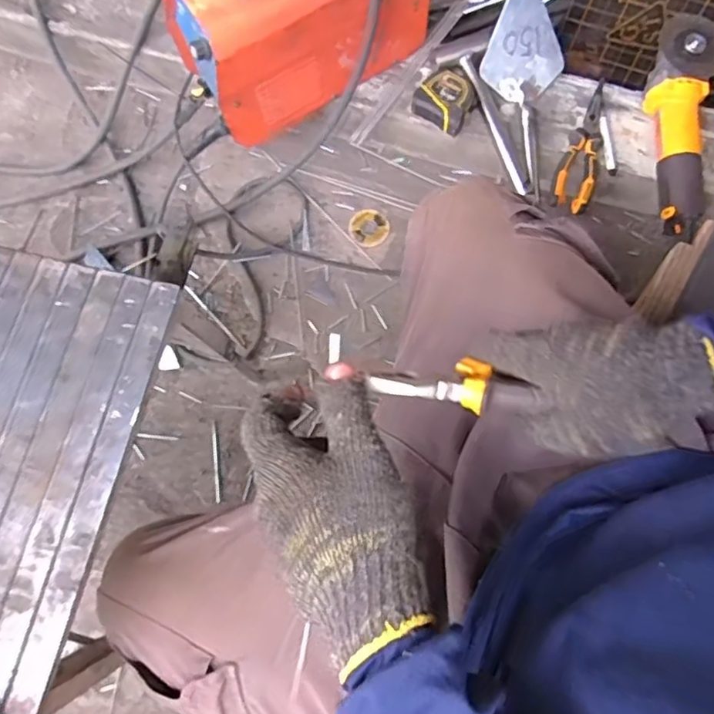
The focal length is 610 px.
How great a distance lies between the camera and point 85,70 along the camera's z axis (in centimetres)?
100.6

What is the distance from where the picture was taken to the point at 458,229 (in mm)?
577

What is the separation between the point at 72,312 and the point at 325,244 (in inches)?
19.31

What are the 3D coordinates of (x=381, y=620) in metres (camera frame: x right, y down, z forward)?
(0.011, 0.121, 0.288)

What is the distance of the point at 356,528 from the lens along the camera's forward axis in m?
0.308

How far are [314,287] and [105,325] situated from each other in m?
0.454

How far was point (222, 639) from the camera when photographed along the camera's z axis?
486mm

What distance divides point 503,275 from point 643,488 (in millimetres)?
218

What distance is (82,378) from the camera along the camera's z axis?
19.75 inches

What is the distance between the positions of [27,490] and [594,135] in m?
0.820

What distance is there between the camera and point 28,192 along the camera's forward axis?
977mm

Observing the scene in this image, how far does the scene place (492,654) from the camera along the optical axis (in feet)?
1.272

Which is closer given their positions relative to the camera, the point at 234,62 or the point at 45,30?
the point at 234,62

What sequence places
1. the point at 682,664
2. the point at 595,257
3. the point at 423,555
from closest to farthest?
the point at 682,664, the point at 423,555, the point at 595,257

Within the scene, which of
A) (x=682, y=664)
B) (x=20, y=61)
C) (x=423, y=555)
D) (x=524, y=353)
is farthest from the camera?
(x=20, y=61)

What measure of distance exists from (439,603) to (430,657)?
6.73 inches

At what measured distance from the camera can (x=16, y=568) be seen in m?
0.477

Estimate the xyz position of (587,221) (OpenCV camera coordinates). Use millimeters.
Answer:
(358, -211, 922)

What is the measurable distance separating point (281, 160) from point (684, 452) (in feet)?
2.512

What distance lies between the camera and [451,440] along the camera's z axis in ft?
1.642

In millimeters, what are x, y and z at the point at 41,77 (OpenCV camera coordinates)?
(-537, -477, 1017)

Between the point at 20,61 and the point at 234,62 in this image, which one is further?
the point at 20,61

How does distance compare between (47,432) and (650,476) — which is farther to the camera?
(47,432)
